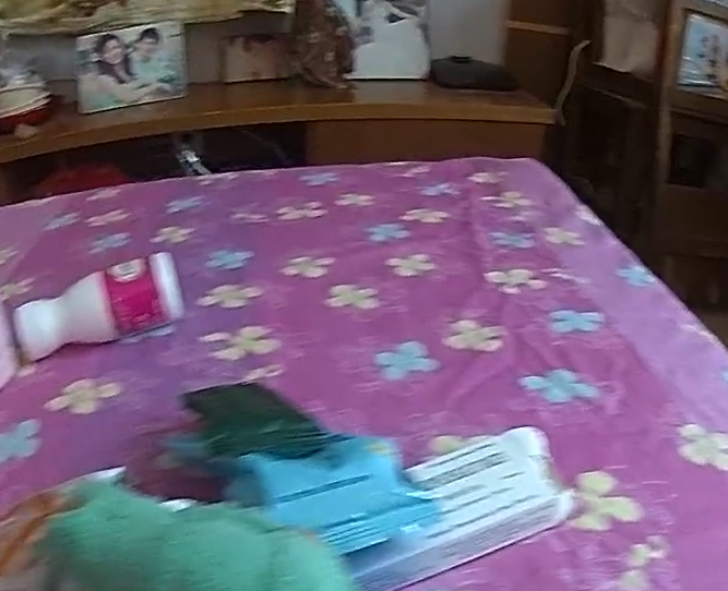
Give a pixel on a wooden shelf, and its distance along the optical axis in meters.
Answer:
(712, 105), 1.348 meters

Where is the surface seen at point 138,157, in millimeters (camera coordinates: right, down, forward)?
(-513, -343, 1480)

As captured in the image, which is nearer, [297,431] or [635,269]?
[297,431]

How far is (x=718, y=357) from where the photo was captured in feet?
1.427

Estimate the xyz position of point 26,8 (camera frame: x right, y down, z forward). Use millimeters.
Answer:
(-794, -754, 1379)

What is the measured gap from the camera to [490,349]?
0.425 m

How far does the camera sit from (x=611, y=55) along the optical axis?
152.5 centimetres

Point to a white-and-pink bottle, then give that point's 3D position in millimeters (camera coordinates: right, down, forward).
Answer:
[99,312], at (-170, 3, 414)

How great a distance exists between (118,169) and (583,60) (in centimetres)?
116.8

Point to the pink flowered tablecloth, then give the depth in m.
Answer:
(515,356), 0.420 m

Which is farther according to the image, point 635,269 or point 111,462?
point 635,269

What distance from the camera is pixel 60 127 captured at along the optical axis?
1.381 meters

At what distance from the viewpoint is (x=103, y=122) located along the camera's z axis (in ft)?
4.554

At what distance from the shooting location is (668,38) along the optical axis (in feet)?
4.164

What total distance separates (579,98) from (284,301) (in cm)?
145.8

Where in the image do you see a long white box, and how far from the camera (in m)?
[493,486], 0.283 m

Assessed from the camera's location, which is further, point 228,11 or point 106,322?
point 228,11

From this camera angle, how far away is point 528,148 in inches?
59.65

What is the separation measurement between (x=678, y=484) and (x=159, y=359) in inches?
12.47

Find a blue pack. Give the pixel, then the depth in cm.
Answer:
(339, 486), 25.0 cm

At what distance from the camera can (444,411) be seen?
0.364 meters

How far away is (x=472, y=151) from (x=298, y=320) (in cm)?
114.5
